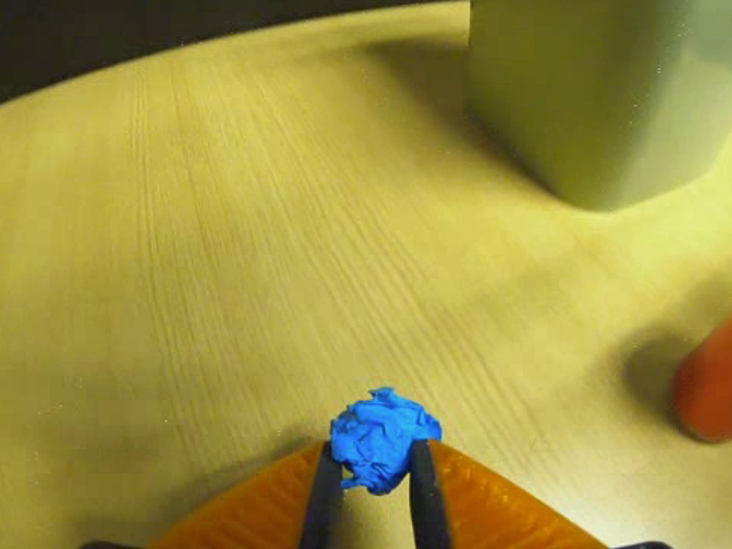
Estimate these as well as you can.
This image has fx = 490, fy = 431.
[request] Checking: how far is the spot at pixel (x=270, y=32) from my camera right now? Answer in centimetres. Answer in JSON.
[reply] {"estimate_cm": 51.0}
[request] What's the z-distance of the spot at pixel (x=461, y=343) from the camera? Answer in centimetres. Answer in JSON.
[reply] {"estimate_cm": 24.3}
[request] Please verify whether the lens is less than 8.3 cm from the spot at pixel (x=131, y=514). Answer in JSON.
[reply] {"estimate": false}
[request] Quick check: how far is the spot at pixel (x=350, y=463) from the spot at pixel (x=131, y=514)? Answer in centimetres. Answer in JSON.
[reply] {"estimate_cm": 12.7}
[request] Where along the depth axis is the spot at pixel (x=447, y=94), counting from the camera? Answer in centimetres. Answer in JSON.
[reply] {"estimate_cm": 40.7}
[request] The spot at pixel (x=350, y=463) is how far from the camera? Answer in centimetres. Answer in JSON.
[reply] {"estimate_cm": 13.9}
